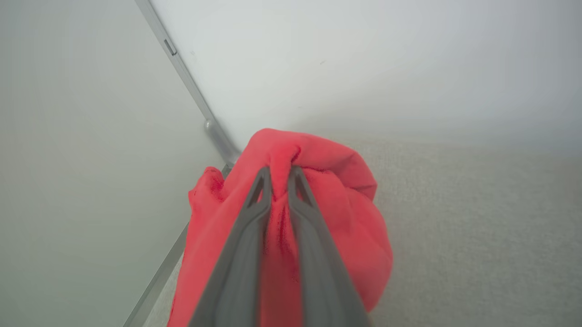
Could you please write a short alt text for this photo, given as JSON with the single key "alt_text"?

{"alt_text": "A grey two-fingered gripper at a bunched-up red cloth, with pale surfaces around it"}

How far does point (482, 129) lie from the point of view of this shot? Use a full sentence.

Point (482, 129) lies at roughly 412 mm from the camera.

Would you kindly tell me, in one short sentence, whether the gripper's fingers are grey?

Yes, the gripper's fingers are grey.

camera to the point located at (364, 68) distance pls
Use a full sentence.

The depth of the point located at (364, 68) is 415 mm.

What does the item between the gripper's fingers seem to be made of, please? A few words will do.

Soft fabric

